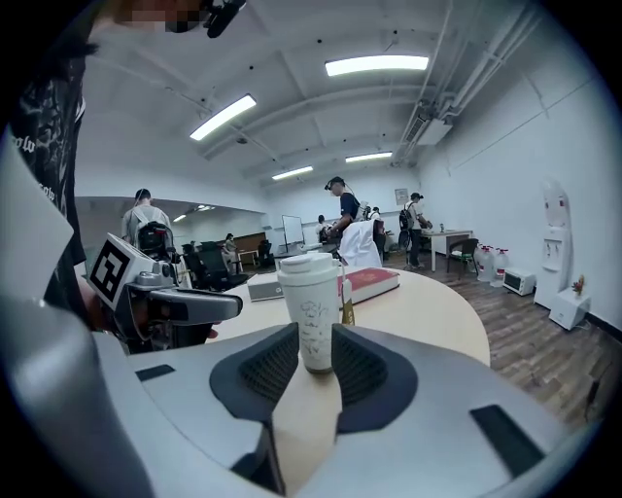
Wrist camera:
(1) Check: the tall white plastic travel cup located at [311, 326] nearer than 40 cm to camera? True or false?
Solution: True.
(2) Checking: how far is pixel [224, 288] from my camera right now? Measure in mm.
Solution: I'd say 2235 mm.
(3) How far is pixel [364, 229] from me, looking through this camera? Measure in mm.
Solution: Pixel [364, 229] sits about 1211 mm away.
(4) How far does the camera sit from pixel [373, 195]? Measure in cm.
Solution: The depth is 473.8 cm.
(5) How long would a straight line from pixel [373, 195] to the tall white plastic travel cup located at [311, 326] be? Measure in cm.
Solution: roughly 542.1 cm
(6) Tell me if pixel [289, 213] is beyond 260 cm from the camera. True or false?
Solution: True.
